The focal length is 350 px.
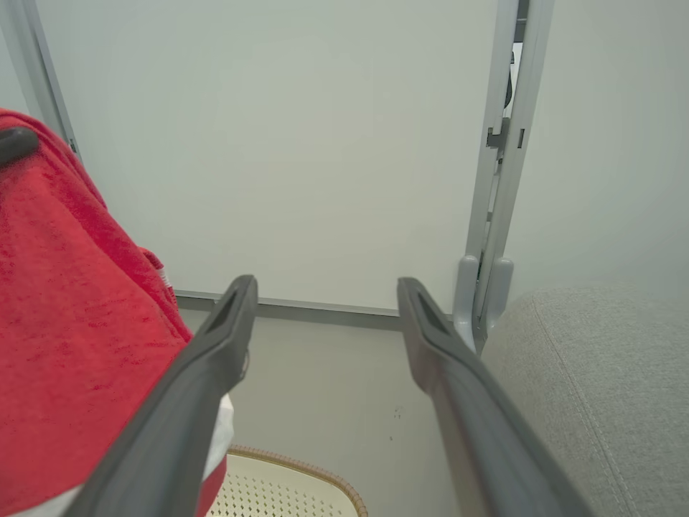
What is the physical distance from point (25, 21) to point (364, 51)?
2.408 feet

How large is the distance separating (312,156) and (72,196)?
2.094ft

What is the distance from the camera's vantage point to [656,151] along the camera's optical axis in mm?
646

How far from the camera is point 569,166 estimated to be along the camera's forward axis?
2.233ft

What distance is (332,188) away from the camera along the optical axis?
774 mm

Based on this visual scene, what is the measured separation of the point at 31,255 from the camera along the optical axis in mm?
129

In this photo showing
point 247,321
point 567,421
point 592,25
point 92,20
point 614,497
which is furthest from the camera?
point 92,20

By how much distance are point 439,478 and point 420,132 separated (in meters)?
0.613

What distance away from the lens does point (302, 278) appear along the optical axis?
0.886 m

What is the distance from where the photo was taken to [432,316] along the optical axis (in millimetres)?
96

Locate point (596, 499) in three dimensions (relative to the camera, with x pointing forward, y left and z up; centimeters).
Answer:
(26.1, -18.2, -17.4)

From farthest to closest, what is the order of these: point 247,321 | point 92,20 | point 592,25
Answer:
point 92,20
point 592,25
point 247,321

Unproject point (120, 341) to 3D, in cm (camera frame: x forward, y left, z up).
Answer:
(13.7, 9.3, -3.5)

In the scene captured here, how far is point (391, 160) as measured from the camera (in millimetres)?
730

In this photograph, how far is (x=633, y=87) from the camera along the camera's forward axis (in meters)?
0.611

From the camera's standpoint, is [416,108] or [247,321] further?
[416,108]

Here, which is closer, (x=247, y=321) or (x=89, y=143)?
(x=247, y=321)

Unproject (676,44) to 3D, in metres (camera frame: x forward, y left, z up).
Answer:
(0.575, -0.531, 0.343)

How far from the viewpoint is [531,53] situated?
0.618 meters

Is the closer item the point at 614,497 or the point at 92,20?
the point at 614,497

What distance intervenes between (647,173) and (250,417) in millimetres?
871

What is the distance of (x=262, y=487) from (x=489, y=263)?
1.995 ft

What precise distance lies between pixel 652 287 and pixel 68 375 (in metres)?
0.569
